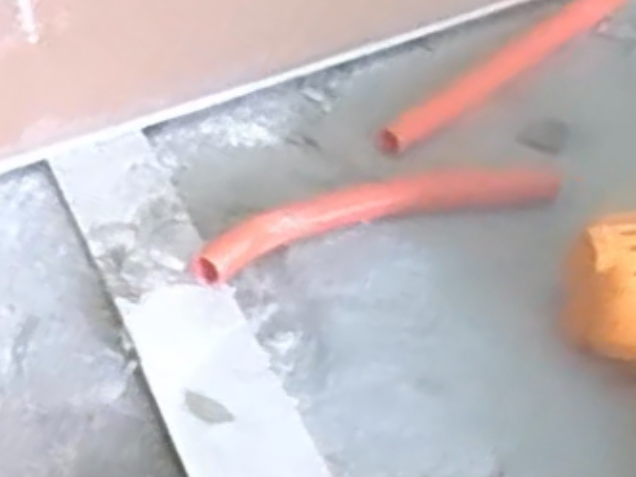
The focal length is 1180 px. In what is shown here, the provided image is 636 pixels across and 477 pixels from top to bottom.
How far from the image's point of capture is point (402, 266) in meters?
0.678

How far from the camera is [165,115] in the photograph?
29.17 inches

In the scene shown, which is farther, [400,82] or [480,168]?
[400,82]

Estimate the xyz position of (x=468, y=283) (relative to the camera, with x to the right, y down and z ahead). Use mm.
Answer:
(83, 25, 669)

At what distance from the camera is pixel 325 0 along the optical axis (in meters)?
0.772

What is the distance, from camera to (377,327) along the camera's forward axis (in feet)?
2.100

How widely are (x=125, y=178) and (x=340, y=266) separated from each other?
0.478ft

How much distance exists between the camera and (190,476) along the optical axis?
1.844 feet

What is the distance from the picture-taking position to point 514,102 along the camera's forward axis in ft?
2.533

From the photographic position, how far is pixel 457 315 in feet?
2.119

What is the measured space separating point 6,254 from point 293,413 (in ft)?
0.671

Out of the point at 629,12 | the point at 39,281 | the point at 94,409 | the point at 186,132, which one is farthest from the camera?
the point at 629,12

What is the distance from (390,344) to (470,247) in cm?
9.3

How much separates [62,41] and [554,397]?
34.2 cm

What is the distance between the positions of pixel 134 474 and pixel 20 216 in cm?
20.3

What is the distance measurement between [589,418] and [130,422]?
228 mm

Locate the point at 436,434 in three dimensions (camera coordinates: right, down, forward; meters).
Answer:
(0.058, 0.096, 0.584)

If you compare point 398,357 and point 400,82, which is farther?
point 400,82

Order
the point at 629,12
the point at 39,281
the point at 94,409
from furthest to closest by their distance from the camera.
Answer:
the point at 629,12, the point at 39,281, the point at 94,409

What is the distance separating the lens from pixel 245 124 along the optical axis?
76.8 cm

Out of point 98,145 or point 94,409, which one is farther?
point 98,145

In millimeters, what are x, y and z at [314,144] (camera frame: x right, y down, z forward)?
(-3, -60, 754)

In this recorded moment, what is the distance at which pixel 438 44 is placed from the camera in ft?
2.673
